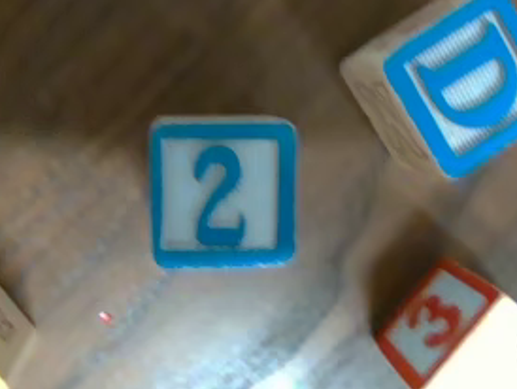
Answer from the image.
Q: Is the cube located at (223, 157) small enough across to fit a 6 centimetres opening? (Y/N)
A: Y
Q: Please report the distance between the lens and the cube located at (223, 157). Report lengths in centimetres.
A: 12.6 centimetres
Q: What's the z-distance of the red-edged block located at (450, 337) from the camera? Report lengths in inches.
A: 5.4 inches
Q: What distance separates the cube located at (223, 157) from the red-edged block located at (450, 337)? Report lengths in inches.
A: 2.6 inches
